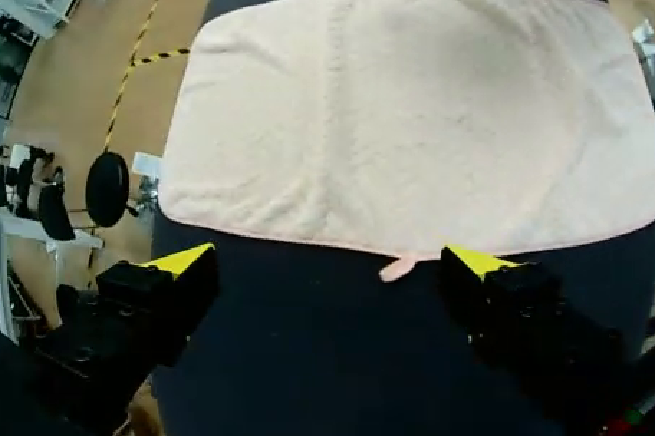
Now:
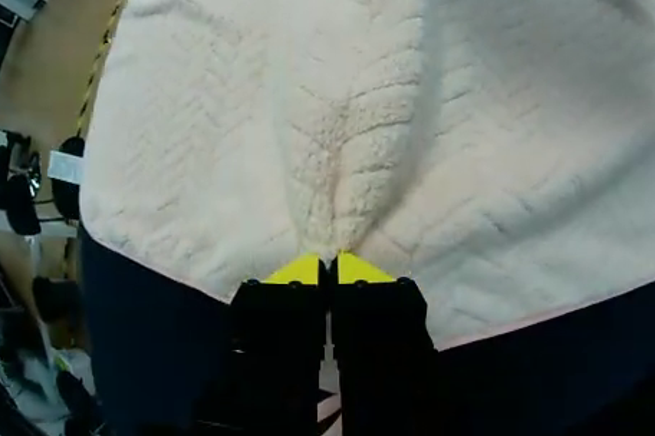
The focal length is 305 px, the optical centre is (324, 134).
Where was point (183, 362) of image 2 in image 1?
[245, 307]
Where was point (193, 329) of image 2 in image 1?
[258, 277]
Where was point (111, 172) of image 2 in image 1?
[192, 168]
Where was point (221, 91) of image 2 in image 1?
[285, 111]
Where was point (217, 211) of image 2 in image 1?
[283, 189]
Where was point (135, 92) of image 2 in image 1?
[213, 110]
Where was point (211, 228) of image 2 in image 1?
[279, 201]
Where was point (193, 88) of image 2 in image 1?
[262, 109]
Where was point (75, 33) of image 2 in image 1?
[100, 54]
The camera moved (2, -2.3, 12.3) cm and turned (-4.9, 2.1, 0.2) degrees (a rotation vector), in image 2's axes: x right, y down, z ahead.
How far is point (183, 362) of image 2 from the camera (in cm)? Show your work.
Same point in image 1: (245, 307)
Lens distortion: too large to triangulate
Depth ~ 17.9 cm
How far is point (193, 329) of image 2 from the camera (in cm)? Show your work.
Same point in image 1: (258, 277)
Lens distortion: too large to triangulate
Depth ~ 18.6 cm
